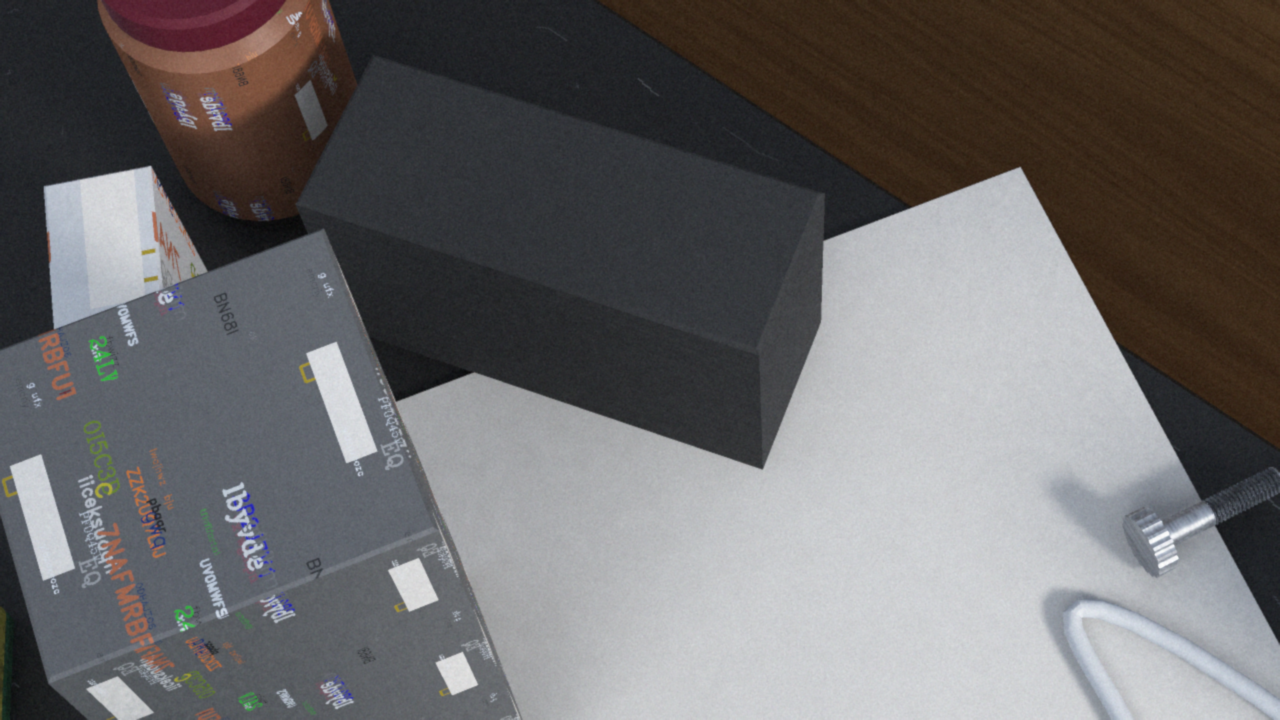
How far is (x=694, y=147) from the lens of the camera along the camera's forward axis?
67.7 centimetres

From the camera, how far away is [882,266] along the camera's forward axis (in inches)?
25.70

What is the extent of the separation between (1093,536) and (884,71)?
77.8cm

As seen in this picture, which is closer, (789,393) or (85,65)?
(789,393)

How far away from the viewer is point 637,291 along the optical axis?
56.3 centimetres

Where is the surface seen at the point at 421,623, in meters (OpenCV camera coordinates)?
(-0.045, 0.054, 0.443)

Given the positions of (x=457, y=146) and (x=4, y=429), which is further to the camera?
(x=457, y=146)

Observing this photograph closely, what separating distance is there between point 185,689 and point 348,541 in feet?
0.168

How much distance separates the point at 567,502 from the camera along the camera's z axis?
627 mm

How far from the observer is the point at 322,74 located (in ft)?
2.054

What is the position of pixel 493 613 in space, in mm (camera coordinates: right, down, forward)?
(-42, 72, 614)

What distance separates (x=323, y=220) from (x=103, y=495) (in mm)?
186

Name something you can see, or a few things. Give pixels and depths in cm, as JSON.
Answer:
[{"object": "block", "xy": [572, 257], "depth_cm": 56.9}]

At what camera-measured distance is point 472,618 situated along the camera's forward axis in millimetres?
451

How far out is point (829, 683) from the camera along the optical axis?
0.599 metres

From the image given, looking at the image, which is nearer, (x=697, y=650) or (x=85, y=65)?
(x=697, y=650)

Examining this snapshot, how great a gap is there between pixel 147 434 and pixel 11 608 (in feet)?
0.775

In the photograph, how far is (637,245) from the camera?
56.9 cm
